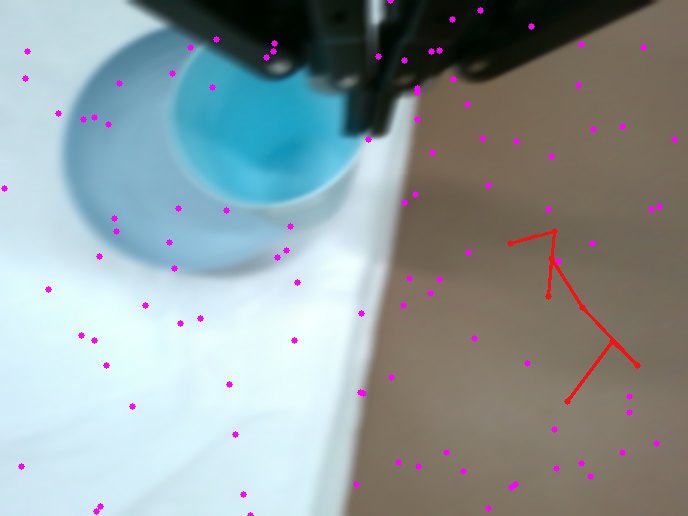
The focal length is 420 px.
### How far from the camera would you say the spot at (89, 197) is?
It's roughly 0.313 metres from the lens.

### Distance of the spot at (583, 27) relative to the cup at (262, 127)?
The distance is about 0.179 metres.

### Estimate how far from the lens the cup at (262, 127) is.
Roughly 0.240 metres.

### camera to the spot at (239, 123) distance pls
Somewhere near 0.224 metres.

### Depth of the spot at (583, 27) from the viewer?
It's about 0.094 metres away.

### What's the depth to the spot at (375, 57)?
Its depth is about 0.125 metres.

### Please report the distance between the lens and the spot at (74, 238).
It's 0.313 metres away.

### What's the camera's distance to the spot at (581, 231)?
It's about 0.315 metres away.

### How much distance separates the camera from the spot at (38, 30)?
The spot at (38, 30) sits about 0.348 metres away.

